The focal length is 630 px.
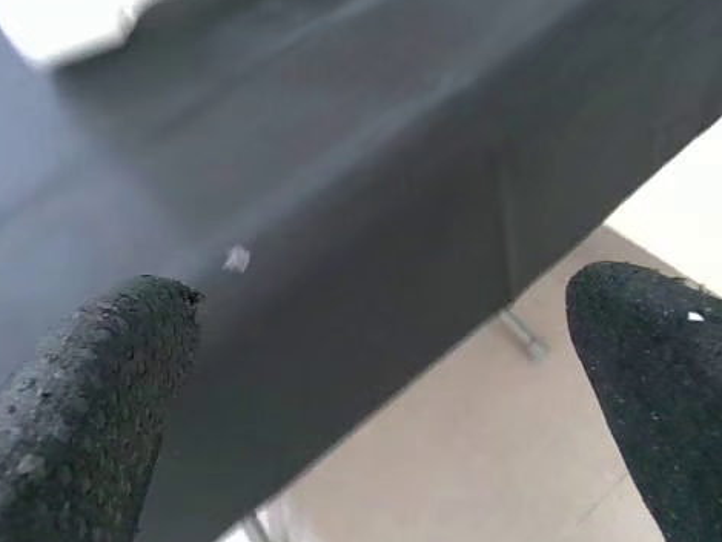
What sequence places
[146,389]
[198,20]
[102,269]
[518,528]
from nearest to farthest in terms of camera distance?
1. [146,389]
2. [102,269]
3. [198,20]
4. [518,528]

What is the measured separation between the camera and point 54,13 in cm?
19.5

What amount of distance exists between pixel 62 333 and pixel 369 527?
0.81 m

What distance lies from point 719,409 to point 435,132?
0.12 metres

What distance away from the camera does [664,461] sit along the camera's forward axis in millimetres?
79

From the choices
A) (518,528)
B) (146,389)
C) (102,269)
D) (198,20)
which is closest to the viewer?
(146,389)

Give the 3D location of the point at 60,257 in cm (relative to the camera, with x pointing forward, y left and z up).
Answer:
(16.6, 8.1, 0.4)

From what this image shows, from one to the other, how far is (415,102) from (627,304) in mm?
107

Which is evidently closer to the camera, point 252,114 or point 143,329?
point 143,329

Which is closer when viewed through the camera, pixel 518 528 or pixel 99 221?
pixel 99 221

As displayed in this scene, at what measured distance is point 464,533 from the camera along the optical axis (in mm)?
802

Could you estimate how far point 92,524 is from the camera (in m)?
0.06

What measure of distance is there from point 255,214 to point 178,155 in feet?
0.12

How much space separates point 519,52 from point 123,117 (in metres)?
0.12

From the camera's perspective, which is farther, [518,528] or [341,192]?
[518,528]

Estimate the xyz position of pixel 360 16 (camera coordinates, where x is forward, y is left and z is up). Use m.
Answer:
(0.199, 0.000, 0.082)

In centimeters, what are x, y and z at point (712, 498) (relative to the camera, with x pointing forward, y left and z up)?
(7.0, -3.7, -2.4)

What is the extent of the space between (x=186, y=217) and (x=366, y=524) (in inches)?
29.10

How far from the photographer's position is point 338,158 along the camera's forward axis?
17.1cm

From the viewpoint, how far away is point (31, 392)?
64mm

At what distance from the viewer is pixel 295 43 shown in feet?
0.65

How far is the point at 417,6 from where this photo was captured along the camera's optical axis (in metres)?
0.20

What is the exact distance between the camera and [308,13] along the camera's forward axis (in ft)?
0.67
